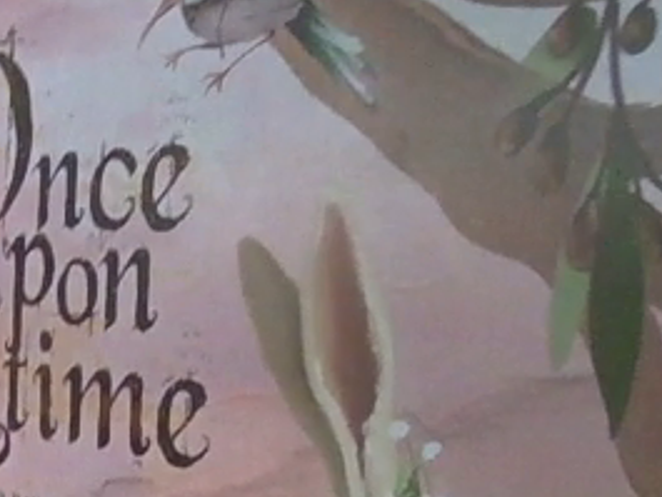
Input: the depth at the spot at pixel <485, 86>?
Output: 0.098 metres
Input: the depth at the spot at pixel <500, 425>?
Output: 0.094 metres
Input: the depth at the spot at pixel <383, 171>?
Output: 0.103 metres
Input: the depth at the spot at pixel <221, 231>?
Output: 0.115 metres
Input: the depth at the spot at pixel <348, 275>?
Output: 0.104 metres
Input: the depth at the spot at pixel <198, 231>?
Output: 0.116 metres
